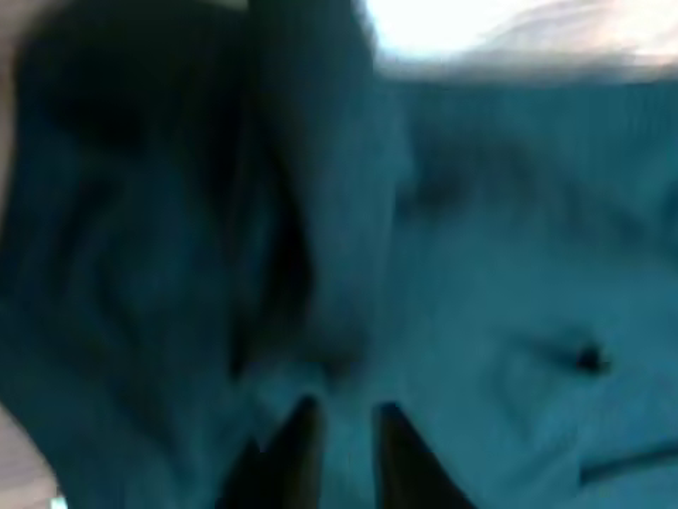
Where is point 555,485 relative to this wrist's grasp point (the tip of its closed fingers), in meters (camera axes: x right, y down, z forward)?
(0.110, 0.085, 0.135)

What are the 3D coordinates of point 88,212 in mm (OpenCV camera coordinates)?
(-80, -13, 148)

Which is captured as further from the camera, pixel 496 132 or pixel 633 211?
pixel 633 211

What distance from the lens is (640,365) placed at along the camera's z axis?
22.6 centimetres

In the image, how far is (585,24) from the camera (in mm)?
150

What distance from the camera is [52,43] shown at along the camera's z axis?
12.1 centimetres

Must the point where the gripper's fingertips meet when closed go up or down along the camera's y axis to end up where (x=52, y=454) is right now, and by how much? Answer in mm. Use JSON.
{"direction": "down", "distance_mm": 38}

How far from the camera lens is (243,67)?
0.139m

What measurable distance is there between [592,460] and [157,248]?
0.234 metres

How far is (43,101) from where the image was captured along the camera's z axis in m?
0.130

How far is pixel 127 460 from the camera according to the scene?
0.569ft

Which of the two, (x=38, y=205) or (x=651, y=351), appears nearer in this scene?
(x=38, y=205)

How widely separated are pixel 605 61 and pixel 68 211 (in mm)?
186

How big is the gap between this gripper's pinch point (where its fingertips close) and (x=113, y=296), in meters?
0.102

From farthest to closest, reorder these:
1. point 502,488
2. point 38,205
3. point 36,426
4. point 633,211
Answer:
1. point 502,488
2. point 633,211
3. point 36,426
4. point 38,205

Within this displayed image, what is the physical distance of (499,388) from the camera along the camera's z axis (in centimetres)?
20.9

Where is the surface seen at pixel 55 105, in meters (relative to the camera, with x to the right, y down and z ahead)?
(-0.081, -0.043, 0.133)

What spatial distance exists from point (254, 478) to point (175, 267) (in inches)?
4.39

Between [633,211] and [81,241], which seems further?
[633,211]

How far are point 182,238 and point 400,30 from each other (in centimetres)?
9.7

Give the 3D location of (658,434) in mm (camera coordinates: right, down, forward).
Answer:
(171, 96, 238)

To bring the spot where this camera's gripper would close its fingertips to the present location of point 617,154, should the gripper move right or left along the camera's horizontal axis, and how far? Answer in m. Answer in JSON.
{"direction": "right", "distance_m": 0.111}

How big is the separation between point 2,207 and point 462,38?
14.6 cm

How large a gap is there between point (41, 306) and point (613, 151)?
0.217 meters

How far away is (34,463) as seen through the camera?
168mm

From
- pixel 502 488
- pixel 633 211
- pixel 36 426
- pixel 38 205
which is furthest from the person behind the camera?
pixel 502 488

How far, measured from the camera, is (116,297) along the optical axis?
0.158 meters
